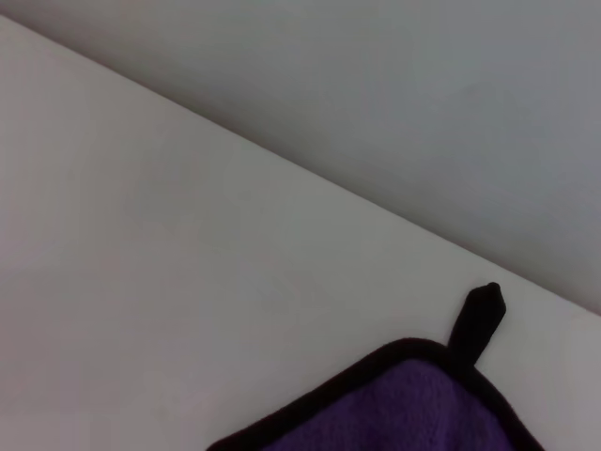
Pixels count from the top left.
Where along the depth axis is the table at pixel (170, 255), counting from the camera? Approx. 30.7 cm
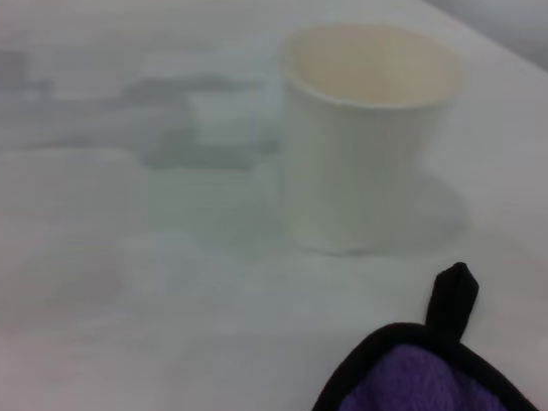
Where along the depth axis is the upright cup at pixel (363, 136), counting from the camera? Approx. 25.0 cm
